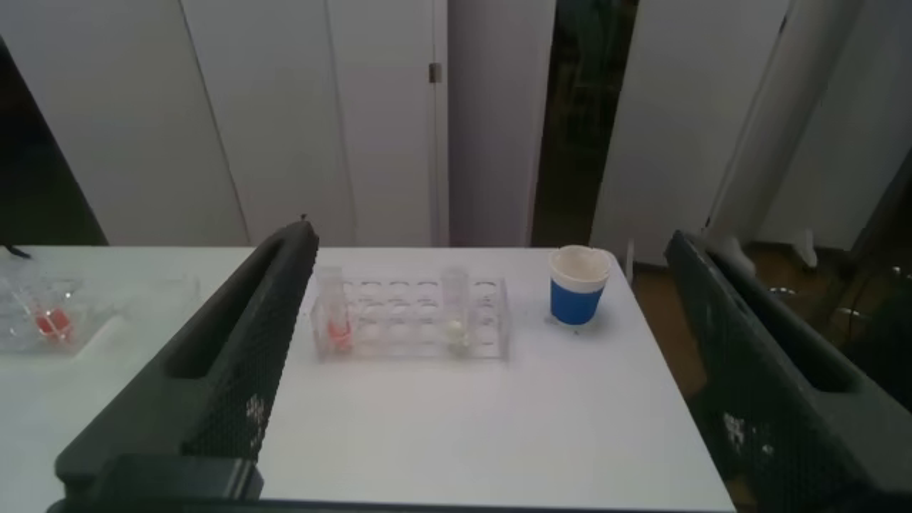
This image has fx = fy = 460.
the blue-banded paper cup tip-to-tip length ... 10.2 centimeters.
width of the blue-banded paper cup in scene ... 6.3 centimeters.
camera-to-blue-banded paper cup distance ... 60.1 centimeters.
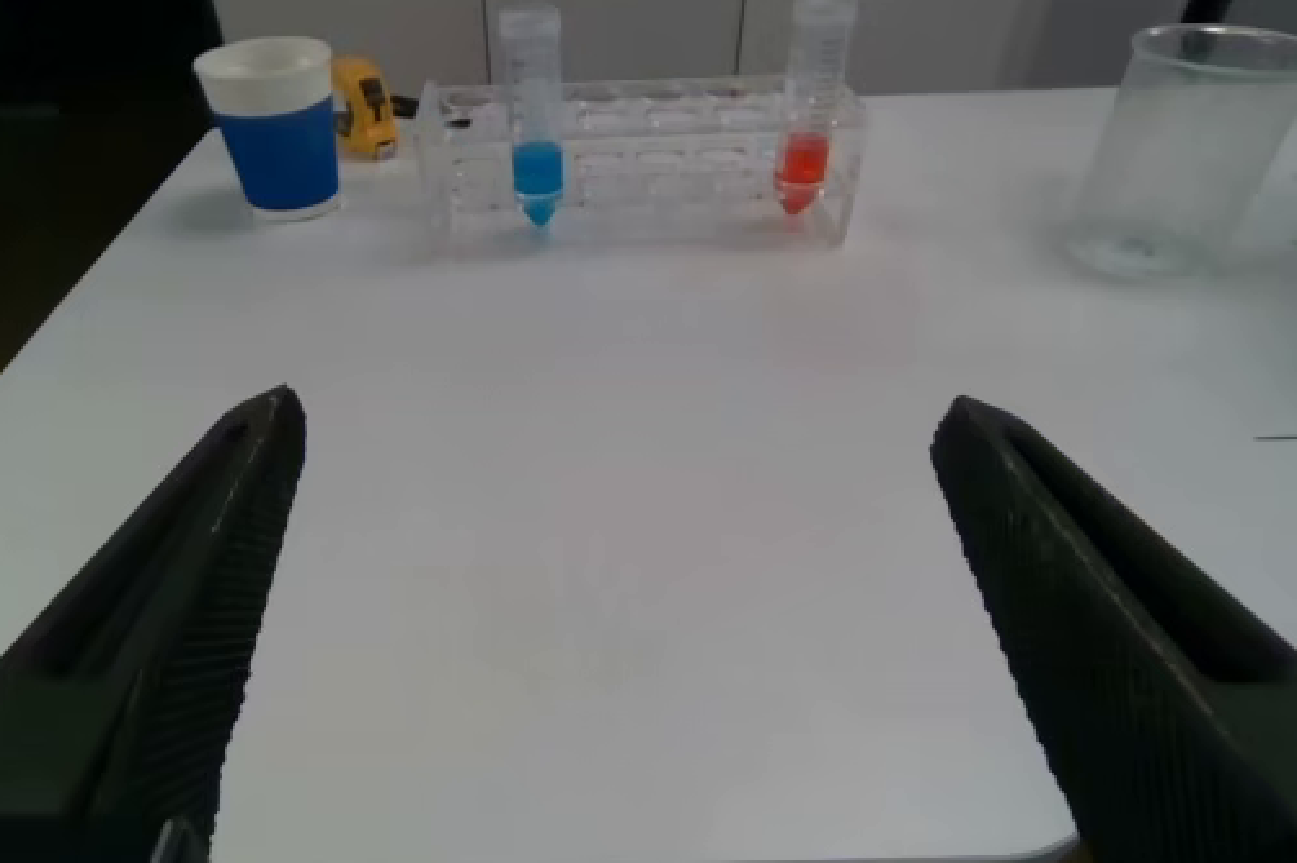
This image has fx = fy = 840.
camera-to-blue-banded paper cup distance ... 45.5 centimeters.
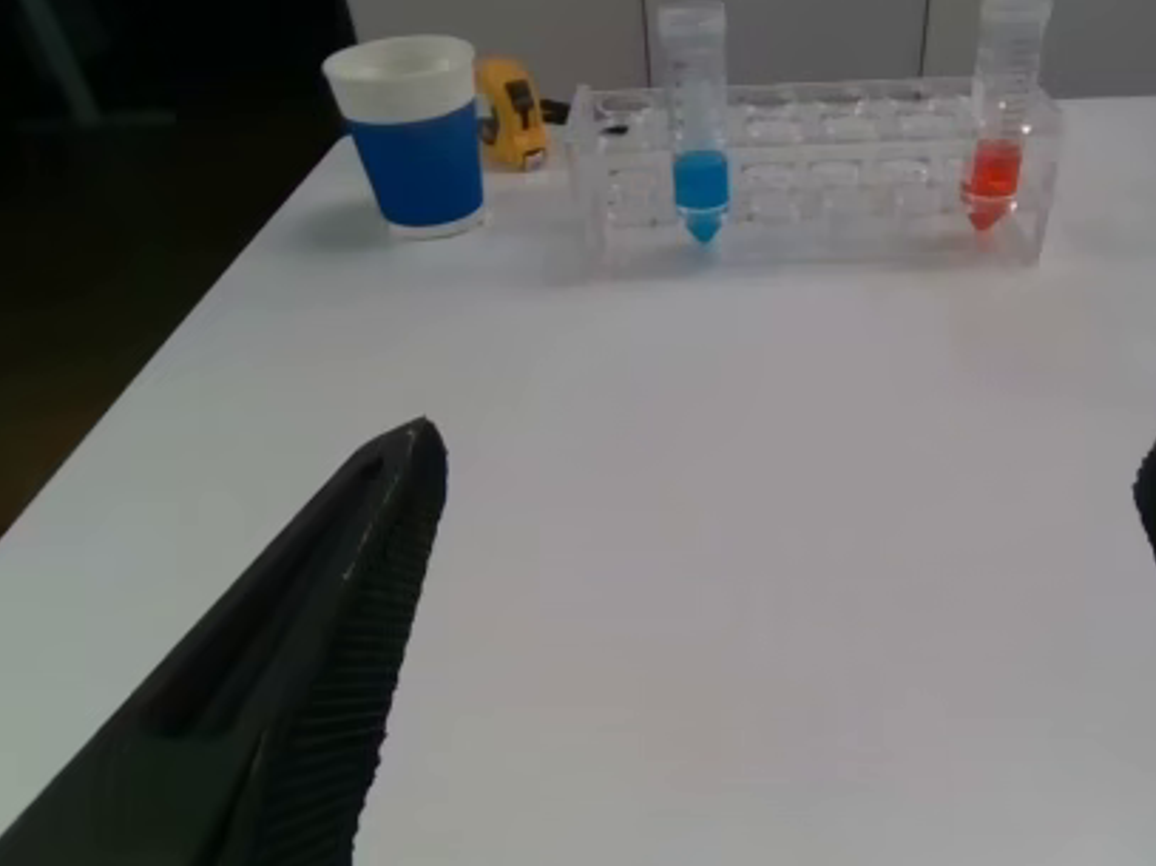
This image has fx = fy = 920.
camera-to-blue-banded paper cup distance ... 45.5 centimeters.
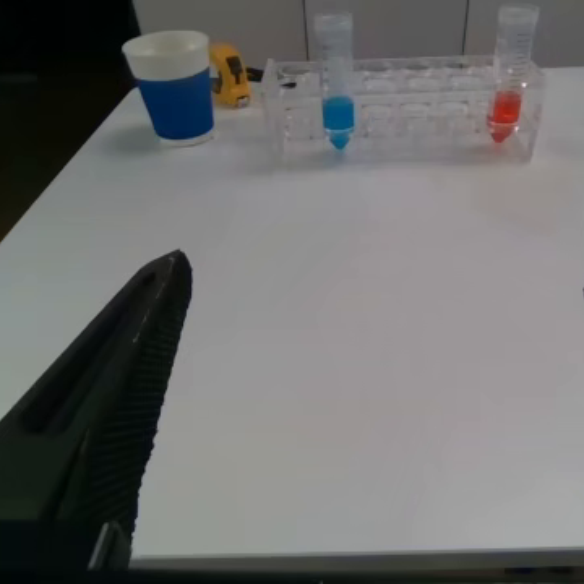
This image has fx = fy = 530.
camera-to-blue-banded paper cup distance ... 45.6 centimeters.
